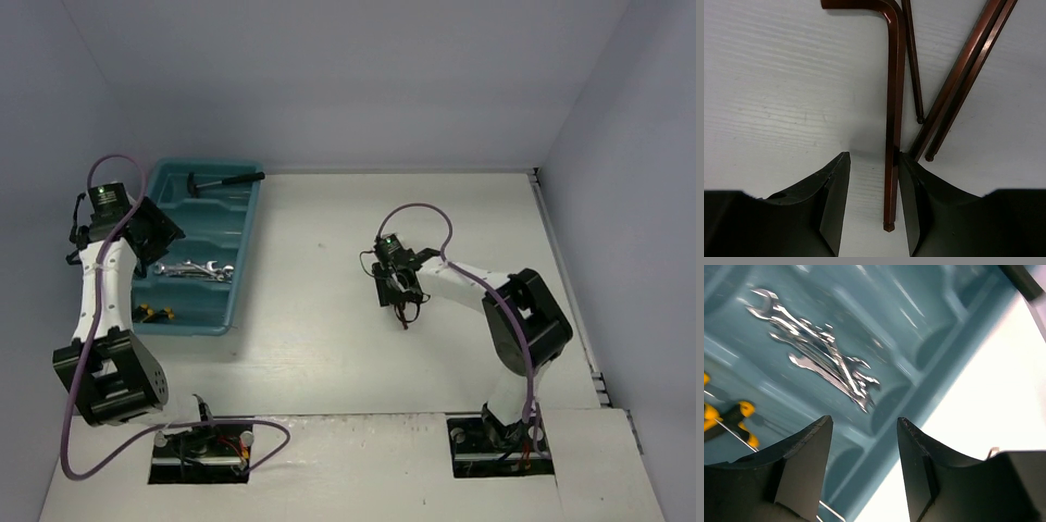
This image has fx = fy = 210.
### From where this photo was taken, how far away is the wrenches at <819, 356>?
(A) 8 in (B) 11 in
B

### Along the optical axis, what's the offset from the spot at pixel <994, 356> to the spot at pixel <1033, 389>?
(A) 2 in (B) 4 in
B

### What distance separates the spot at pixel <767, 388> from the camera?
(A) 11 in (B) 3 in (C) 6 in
A

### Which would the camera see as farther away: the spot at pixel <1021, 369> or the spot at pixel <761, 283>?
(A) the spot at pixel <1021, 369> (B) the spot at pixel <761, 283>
A

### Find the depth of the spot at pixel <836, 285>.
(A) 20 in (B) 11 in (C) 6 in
B

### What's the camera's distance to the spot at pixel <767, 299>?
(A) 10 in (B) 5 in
A

